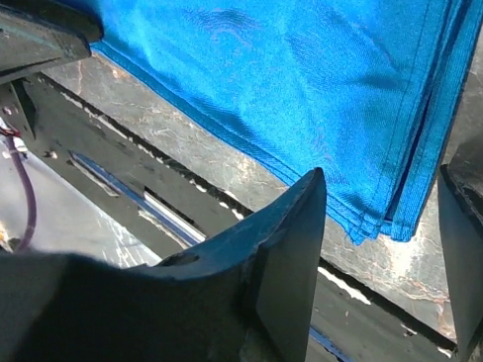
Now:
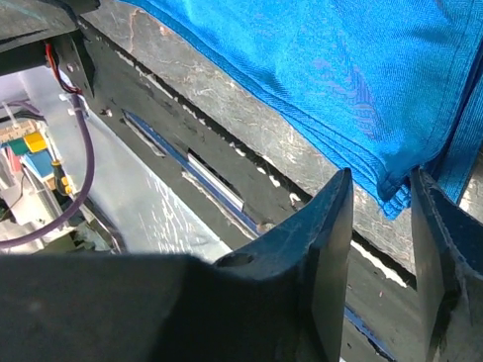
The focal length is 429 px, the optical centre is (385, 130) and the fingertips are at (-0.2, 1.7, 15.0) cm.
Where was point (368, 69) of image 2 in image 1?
[325, 112]
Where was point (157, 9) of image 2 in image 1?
[117, 53]
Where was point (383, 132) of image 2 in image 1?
[342, 166]
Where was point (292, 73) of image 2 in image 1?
[256, 115]
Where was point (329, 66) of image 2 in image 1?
[289, 109]
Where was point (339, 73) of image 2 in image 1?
[299, 115]
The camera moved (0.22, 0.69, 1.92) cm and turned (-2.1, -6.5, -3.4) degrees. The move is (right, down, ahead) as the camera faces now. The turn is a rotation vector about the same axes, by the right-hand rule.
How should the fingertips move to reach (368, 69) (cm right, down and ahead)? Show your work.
Match in image 1: (325, 112)
Lens distortion: small
Without the rotation = (325, 112) rotated by (2.1, 6.5, 3.4) degrees = (376, 94)
Parallax in y = 94 − 69 = 25 px
Pixels from centre = 94 − 130 = -36 px
Depth = (focal length × move down − pixels from centre × move ahead) / parallax = (429 × 0.69 − (-36) × 1.92) / 25 = (296.01 − (-69.12)) / 25 = 365.13 / 25 = 14.6 cm
Right of the camera = (x − centre x) × depth / focal length = (368 − 385) × 14.6 / 429 = -0.6 cm
Down from the camera = (y − centre y) × depth / focal length = (69 − 130) × 14.6 / 429 = -2.1 cm
From the fingertips = (right, down, depth) − fingertips = (-0.6, -2.1, 14.6) − (-0.2, 1.7, 15.0) = (-0.4, -3.8, -0.4) cm
If I closed now, would that point be between the fingertips? no
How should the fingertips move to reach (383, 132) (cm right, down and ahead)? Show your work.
Match in image 1: (342, 166)
Lens distortion: small
Without the rotation = (342, 166) rotated by (2.1, 6.5, 3.4) degrees = (389, 149)
Parallax in y = 149 − 132 = 17 px
Pixels from centre = 149 − 130 = 19 px
Depth = (focal length × move down − pixels from centre × move ahead) / parallax = (429 × 0.69 − 19 × 1.92) / 17 = (296.01 − 36.48) / 17 = 259.53 / 17 = 15.3 cm
Right of the camera = (x − centre x) × depth / focal length = (383 − 385) × 15.3 / 429 = -0.1 cm
Down from the camera = (y − centre y) × depth / focal length = (132 − 130) × 15.3 / 429 = 0.1 cm
From the fingertips = (right, down, depth) − fingertips = (-0.1, 0.1, 15.3) − (-0.2, 1.7, 15.0) = (0.1, -1.6, 0.3) cm
If I closed now, would that point be between the fingertips? maybe
